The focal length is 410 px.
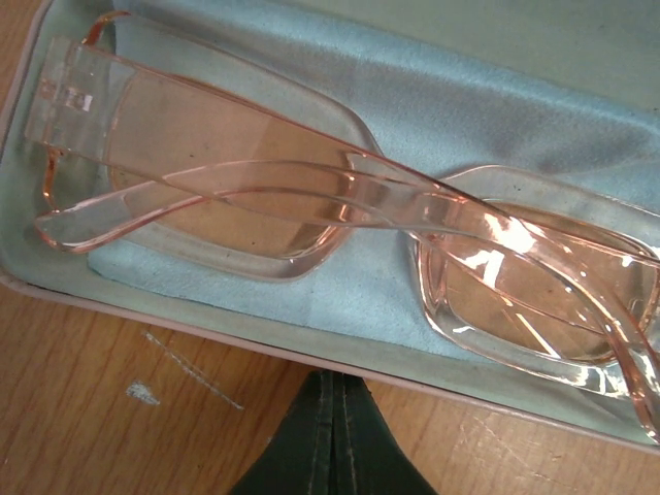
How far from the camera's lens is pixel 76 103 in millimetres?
88

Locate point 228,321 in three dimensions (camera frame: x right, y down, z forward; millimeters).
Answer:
(-21, 16, 86)

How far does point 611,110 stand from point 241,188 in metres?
0.09

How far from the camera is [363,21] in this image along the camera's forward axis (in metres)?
0.09

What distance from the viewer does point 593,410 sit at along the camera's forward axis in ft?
0.29

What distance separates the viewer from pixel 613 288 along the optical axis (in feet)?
0.30

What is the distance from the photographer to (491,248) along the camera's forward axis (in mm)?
91

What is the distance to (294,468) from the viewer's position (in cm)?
5.6

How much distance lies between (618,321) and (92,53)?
13.4 centimetres

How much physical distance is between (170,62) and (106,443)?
9.1 cm

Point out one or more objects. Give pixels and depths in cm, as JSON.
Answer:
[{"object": "sunglasses", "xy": [340, 196], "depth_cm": 9.0}, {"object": "light blue cloth", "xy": [413, 103], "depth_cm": 9.3}, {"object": "open pale pink case", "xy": [207, 325], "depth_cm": 8.4}]

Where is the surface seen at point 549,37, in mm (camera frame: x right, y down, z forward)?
(54, -52, 97)

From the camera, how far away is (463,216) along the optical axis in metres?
0.09

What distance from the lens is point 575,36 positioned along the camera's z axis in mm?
98

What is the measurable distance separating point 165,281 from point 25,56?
0.187 feet
